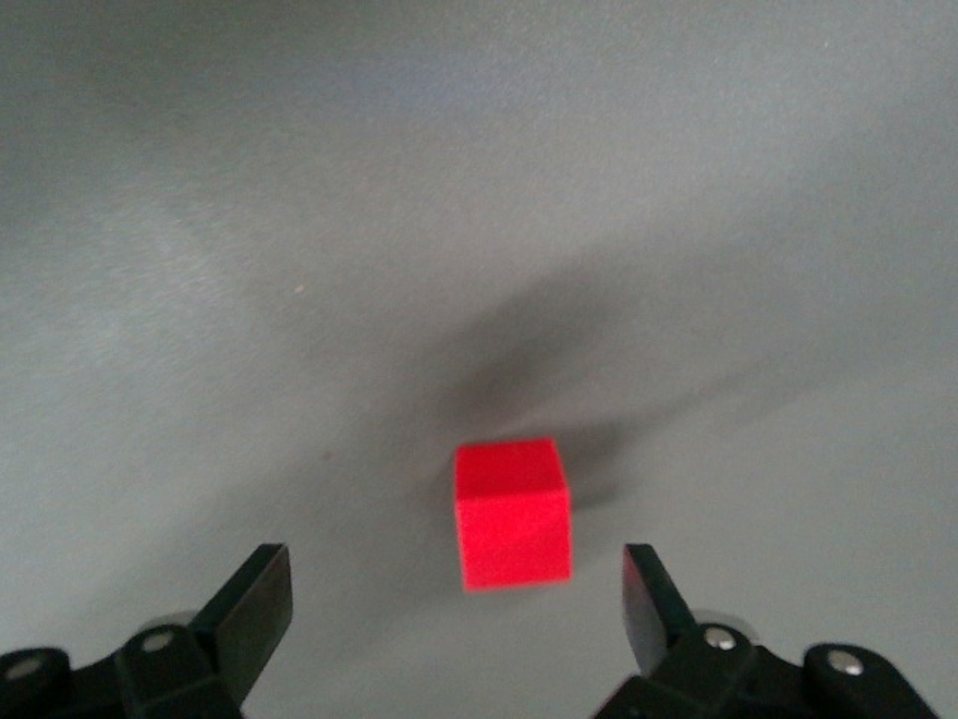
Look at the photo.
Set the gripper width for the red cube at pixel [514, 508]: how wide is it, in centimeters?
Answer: 3.3cm
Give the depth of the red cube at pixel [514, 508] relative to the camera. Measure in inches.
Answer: 6.7in
